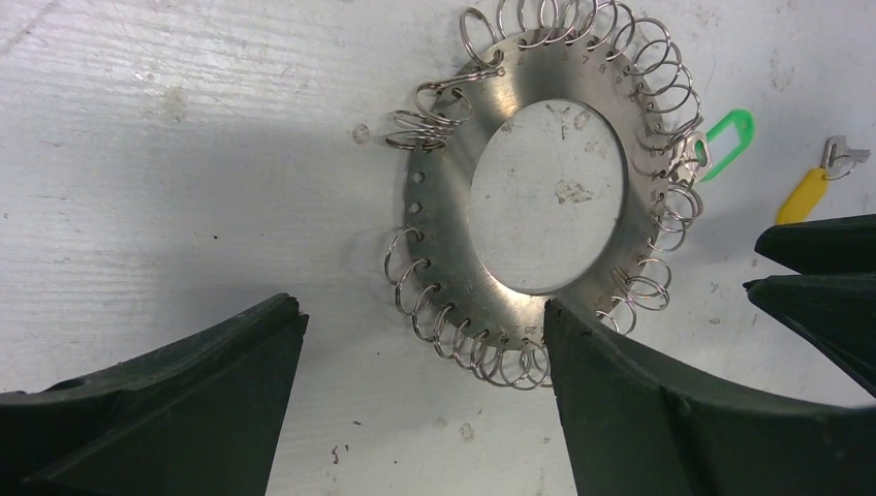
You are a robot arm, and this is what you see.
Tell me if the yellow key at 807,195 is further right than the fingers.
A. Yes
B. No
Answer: A
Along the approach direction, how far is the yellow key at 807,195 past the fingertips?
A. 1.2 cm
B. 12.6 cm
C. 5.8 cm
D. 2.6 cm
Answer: B
